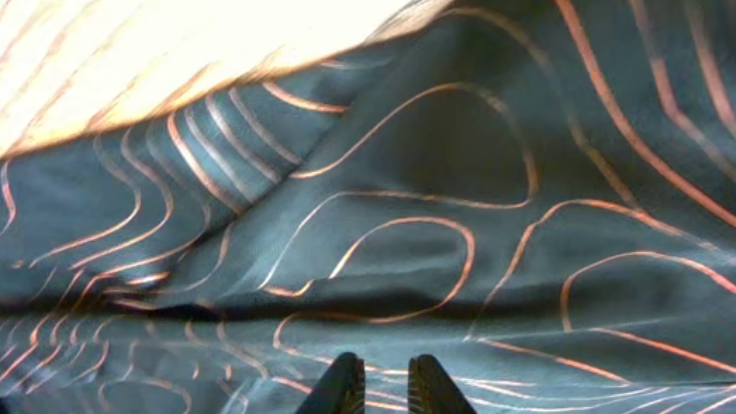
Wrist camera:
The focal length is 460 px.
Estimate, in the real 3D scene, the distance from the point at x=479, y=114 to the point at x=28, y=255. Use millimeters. 196 millimeters
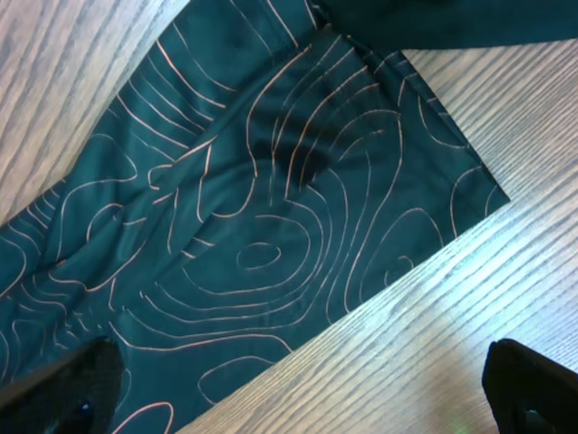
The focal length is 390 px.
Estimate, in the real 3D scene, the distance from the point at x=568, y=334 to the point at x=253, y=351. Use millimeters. 238 millimeters
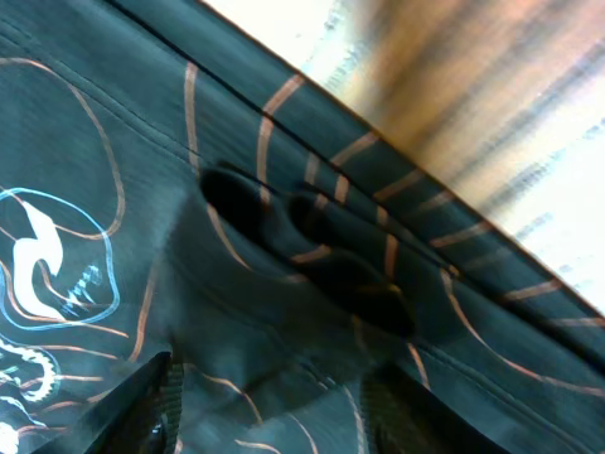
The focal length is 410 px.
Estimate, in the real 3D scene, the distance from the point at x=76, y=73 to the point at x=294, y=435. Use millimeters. 103 millimeters
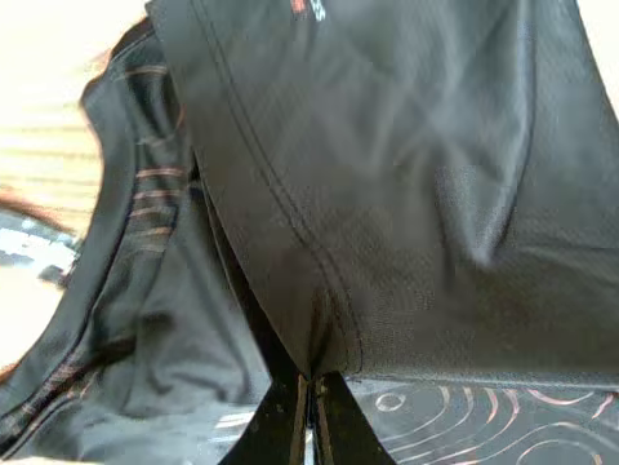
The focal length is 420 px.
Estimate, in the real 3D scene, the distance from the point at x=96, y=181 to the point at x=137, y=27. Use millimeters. 68 millimeters
